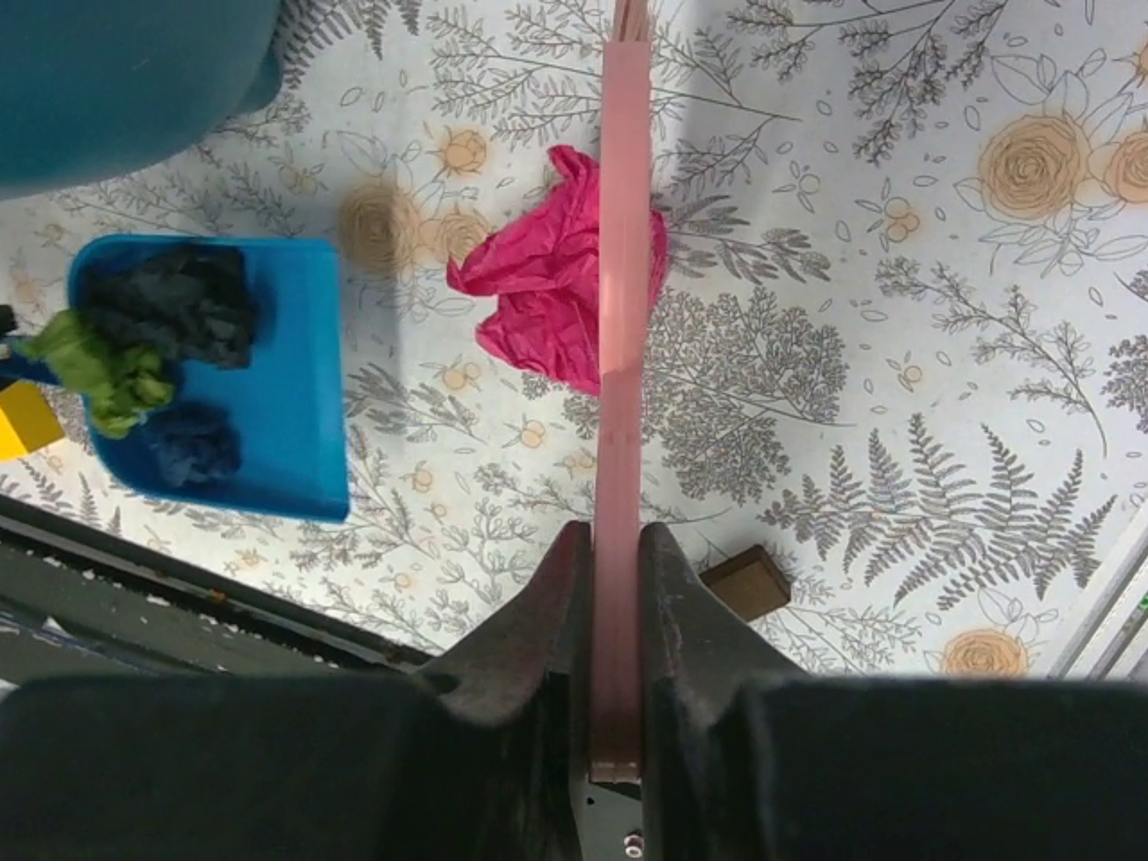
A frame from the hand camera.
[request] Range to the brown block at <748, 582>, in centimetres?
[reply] 38.3 cm
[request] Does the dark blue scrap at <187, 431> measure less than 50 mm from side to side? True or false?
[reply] true
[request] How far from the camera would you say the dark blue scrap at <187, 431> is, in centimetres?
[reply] 34.0 cm
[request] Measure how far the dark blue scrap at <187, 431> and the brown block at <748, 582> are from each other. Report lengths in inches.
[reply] 10.6 in
